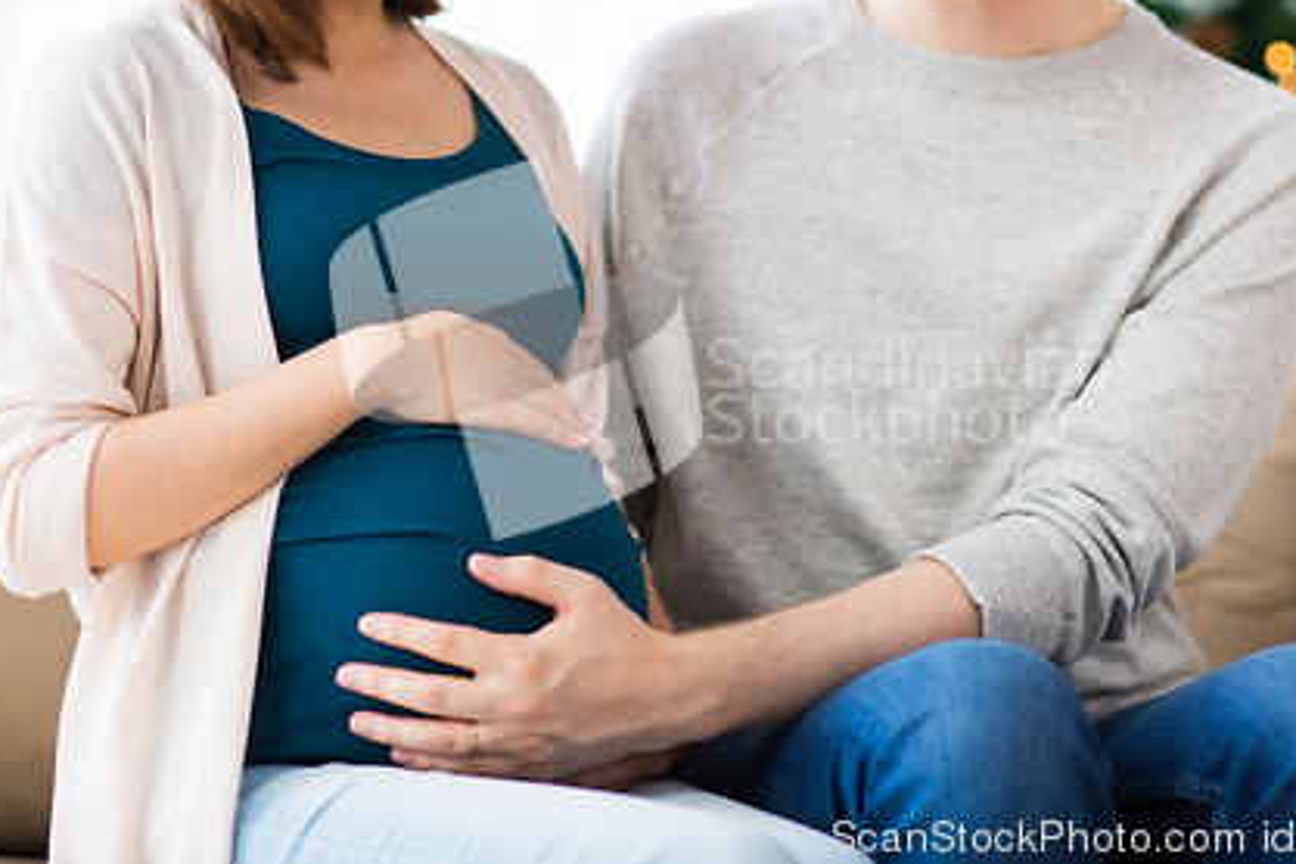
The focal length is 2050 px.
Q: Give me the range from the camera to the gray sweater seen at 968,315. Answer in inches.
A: Maybe 54.7in.
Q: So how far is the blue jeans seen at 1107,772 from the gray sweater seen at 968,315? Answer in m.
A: Around 0.364m.
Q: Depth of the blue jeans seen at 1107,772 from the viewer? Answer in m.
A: Approximately 1.136m.
